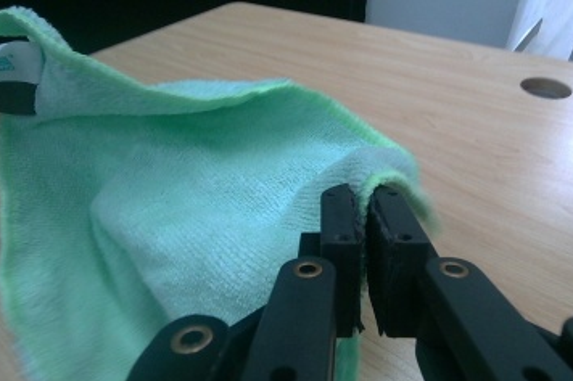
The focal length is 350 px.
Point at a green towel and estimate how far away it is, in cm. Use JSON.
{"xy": [164, 179], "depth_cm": 17.0}
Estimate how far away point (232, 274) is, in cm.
11.2
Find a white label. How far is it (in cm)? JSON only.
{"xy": [15, 57], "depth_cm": 16.7}
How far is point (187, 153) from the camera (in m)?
0.17
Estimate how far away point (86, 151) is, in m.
0.19
